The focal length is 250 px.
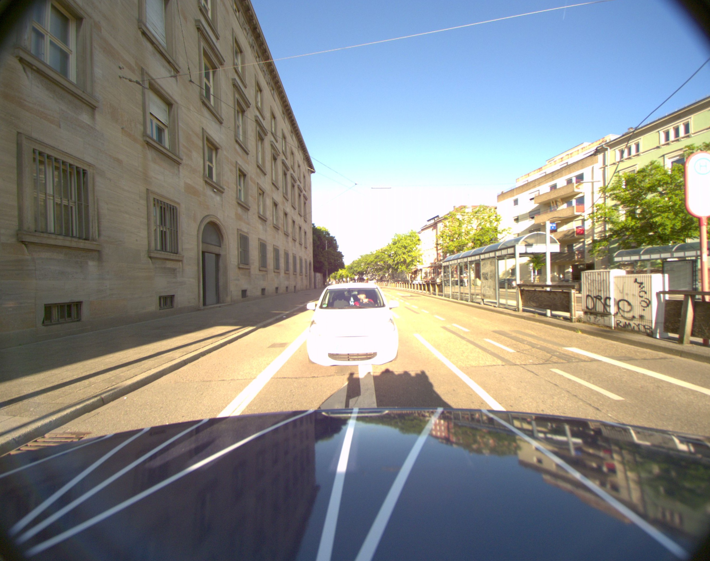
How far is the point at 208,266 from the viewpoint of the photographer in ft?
42.1

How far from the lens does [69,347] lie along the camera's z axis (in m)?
5.91

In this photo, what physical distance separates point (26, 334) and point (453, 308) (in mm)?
14405

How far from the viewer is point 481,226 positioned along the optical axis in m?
42.6

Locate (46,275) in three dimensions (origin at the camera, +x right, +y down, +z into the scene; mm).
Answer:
(-7428, -179, 5979)

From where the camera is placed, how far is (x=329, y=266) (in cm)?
5587

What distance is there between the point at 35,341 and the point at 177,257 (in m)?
4.98

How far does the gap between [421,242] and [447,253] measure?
61.7 ft

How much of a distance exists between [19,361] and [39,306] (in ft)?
4.99

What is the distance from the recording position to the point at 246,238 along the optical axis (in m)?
16.6

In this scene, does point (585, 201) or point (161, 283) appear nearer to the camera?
point (161, 283)

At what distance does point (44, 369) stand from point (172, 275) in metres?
6.01

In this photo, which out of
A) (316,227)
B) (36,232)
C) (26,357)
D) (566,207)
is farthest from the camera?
(316,227)

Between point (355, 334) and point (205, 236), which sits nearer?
point (355, 334)

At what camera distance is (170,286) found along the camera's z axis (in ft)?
32.4

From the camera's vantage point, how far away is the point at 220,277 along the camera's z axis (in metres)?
14.0

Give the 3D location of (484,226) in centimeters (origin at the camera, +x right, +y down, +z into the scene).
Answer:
(2028, -894, 3949)

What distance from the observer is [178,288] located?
10359mm

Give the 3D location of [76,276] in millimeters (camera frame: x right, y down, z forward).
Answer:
(-7441, -169, 6614)

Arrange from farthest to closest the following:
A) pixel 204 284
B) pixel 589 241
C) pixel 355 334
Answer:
pixel 589 241, pixel 204 284, pixel 355 334

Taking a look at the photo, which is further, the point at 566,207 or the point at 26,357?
the point at 566,207

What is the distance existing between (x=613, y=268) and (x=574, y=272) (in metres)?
6.94

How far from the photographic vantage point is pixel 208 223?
12.7 metres
